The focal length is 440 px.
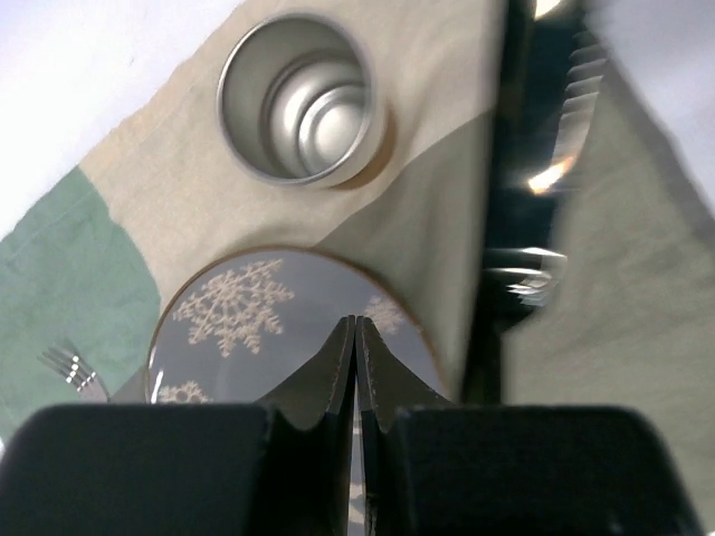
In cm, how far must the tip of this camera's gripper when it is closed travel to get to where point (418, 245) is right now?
12.5

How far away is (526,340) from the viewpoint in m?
0.252

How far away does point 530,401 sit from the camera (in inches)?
10.00

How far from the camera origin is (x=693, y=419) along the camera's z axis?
231 mm

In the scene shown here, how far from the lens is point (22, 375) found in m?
0.369

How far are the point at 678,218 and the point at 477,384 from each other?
5.53 inches

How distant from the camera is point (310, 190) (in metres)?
0.282

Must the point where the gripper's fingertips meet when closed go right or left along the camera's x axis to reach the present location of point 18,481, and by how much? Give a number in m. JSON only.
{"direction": "left", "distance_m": 0.022}

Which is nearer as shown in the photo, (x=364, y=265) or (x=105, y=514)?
(x=105, y=514)

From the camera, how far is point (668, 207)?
0.229 meters

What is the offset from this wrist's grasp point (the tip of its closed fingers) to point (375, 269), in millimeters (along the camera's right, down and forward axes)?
(11, -20, 123)

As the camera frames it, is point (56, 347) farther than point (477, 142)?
Yes

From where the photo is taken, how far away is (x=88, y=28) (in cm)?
32.7

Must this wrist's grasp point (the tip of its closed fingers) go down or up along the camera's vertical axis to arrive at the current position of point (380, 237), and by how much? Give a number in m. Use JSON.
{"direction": "up", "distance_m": 0.040}

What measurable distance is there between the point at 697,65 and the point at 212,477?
0.295 metres

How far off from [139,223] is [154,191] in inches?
1.19

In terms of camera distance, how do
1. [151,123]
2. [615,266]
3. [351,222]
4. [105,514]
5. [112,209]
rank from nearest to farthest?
1. [105,514]
2. [615,266]
3. [351,222]
4. [151,123]
5. [112,209]

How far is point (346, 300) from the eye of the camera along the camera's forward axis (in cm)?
27.2

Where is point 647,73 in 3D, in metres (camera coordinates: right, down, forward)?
(0.152, -0.107, 0.231)

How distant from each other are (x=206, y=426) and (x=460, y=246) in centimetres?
23.7

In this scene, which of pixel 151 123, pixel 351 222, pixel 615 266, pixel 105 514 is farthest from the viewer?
pixel 151 123

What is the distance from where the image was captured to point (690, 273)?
0.227 metres

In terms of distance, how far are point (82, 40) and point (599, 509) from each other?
0.425 meters

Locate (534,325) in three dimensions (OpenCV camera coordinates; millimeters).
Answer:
(99, 29, 250)

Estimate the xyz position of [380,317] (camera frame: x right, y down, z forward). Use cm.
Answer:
(1.2, 2.6, 26.6)

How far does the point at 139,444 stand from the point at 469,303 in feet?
0.791

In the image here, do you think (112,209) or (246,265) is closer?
(246,265)
